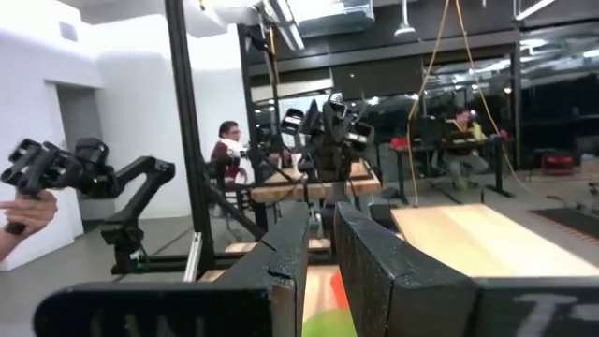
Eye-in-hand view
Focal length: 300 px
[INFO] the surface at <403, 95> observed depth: 388cm
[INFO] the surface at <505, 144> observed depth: 384cm
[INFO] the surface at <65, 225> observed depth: 323cm
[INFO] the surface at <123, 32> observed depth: 342cm
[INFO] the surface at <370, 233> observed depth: 8cm
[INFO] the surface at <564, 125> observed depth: 373cm
